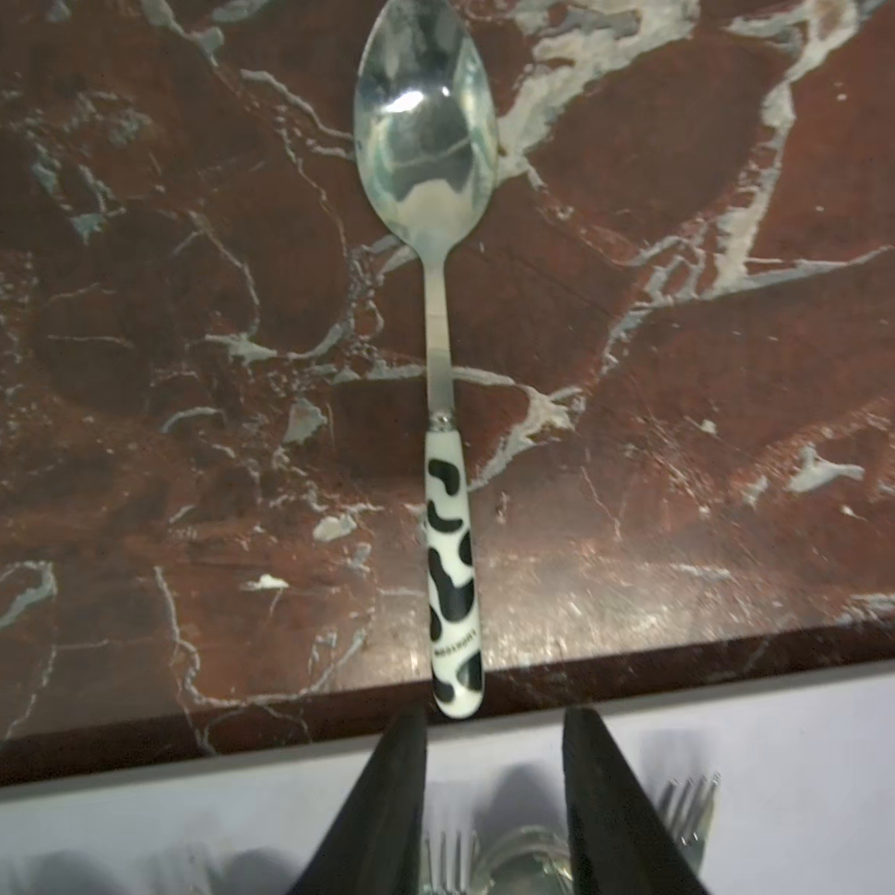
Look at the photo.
If the items were listed from top to bottom as they appear in the image, would the spoon at [427, 141] come before the fork at [685, 803]?
Yes.
Cropping away the lower part of the picture bit by bit, which of the spoon at [427, 141] or the fork at [685, 803] is the last to remain?
The spoon.
Does a rightward nudge carry the fork at [685, 803] toward the centre or away from the centre of the image?
Away from the centre.
In a pixel editor, which arrow, right or left, would you hold to drag a marker placed on the fork at [685, 803] over to the spoon at [427, 141]?
Left.
